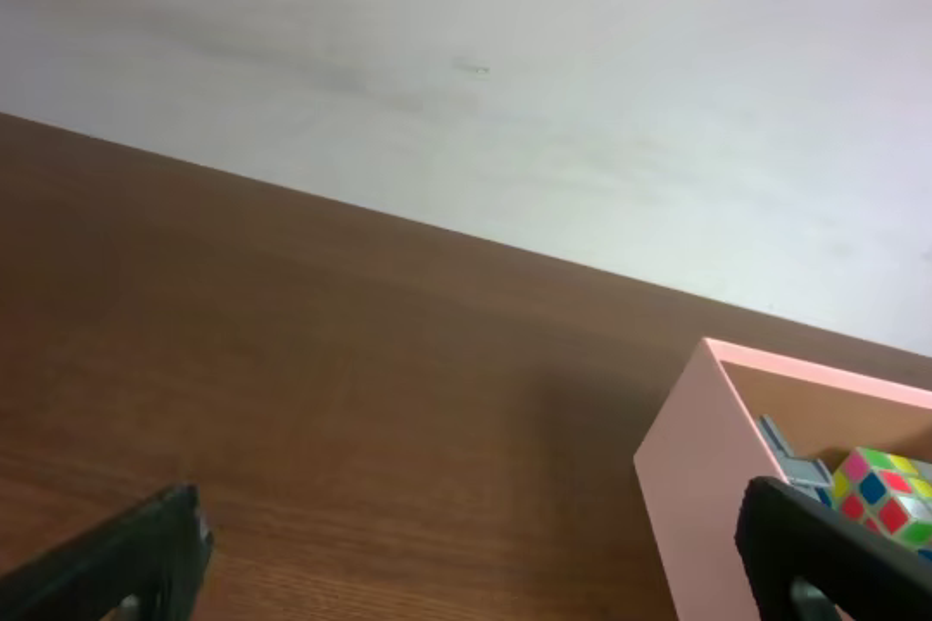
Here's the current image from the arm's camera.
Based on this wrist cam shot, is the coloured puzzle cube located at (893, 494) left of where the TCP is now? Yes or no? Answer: No
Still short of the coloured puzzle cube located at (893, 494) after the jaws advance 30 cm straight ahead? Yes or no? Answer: No
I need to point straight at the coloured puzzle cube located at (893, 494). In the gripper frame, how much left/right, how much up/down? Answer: 24.0 cm to the right / 16.3 cm down
